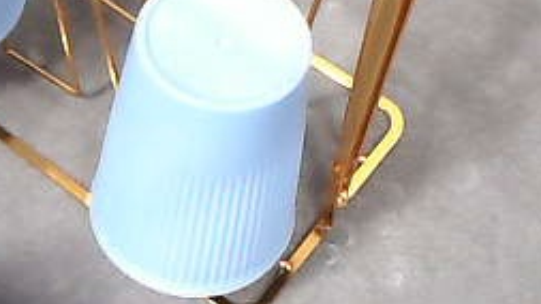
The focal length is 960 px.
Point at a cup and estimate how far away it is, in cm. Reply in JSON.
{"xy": [197, 174], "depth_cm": 30.6}
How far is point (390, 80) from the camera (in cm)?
46.1
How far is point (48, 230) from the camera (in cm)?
43.2
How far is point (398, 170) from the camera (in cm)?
43.9
